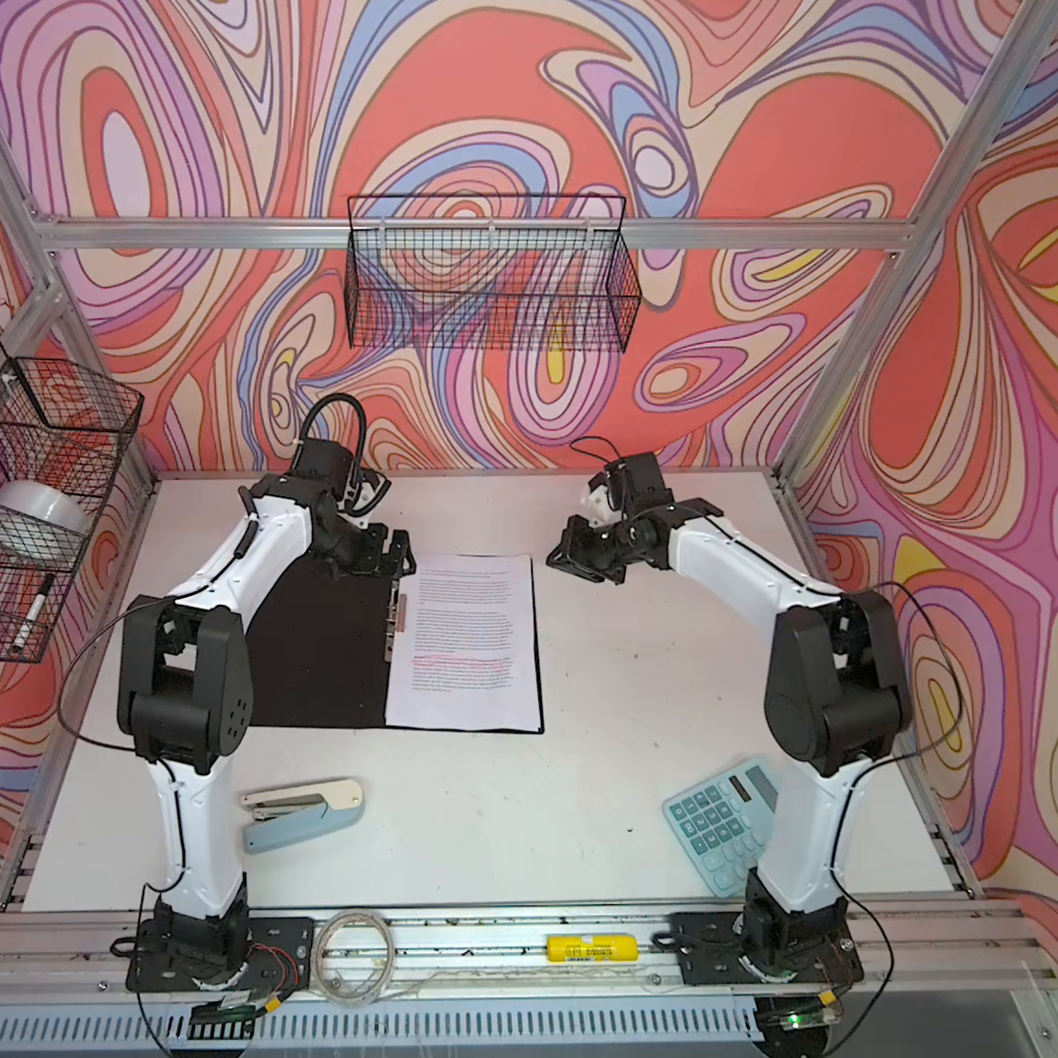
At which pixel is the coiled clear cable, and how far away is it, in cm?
(377, 989), 71.5 cm
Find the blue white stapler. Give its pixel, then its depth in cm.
(297, 811), 82.3 cm
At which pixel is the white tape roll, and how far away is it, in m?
(41, 499), 0.754 m
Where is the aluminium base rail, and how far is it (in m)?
(933, 949), 0.764 m
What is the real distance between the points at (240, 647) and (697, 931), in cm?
61.5
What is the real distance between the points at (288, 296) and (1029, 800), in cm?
114.4
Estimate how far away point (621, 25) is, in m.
0.783
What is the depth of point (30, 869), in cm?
81.9
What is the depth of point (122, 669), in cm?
53.8
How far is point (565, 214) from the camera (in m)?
0.938
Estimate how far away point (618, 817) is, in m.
0.845
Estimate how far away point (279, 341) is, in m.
1.075
